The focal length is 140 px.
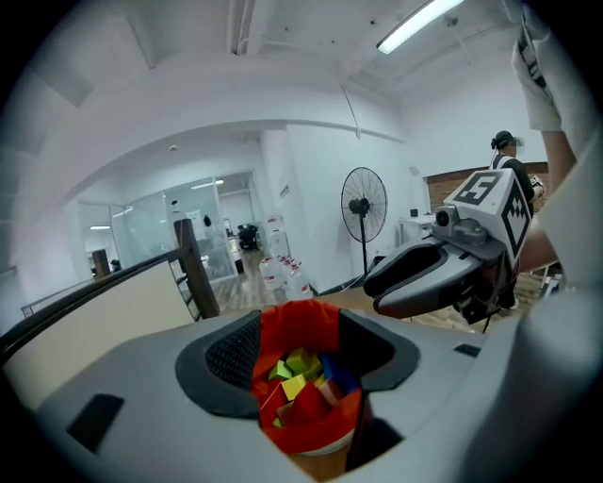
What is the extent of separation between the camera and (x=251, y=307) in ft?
6.04

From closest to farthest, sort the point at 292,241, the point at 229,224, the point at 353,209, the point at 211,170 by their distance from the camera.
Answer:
the point at 353,209
the point at 292,241
the point at 211,170
the point at 229,224

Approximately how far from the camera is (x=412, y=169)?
2.14 metres

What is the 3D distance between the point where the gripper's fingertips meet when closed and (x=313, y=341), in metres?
0.14

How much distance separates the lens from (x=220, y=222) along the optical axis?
2.94m

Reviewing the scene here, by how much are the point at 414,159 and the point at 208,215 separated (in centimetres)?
437.4

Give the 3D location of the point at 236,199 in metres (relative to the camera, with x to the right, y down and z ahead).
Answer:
(-1.677, -1.064, 3.418)

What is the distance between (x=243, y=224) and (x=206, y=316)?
2.74 meters

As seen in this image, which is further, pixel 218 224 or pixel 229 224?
pixel 229 224

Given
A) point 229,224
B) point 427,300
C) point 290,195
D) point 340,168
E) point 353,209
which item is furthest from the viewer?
point 229,224

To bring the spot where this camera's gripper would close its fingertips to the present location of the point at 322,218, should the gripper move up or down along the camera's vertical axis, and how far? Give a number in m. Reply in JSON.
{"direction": "up", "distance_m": 0.305}

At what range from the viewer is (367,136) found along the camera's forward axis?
68.09 inches

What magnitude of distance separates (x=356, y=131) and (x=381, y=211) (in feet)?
4.03

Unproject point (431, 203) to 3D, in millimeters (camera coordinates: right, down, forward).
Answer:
(2541, -731, 2160)

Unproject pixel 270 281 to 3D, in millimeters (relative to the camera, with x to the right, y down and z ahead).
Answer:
(-494, 655, 2195)

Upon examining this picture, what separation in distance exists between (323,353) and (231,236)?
12.332 feet

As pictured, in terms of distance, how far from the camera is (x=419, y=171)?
2045mm

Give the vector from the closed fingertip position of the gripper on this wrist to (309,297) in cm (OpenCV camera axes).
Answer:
(8.9, 66.9, 161.5)

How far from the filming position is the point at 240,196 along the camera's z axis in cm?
344.7

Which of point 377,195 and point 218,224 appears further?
point 218,224

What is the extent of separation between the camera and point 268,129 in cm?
139.0

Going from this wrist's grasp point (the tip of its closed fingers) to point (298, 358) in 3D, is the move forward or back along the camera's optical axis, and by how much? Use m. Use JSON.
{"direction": "forward", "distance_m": 0.072}

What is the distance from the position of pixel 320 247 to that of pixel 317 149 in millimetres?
1145

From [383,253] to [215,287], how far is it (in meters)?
3.31

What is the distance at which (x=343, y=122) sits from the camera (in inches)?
59.99

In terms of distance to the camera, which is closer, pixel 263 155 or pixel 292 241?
pixel 292 241

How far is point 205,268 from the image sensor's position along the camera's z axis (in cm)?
291.5
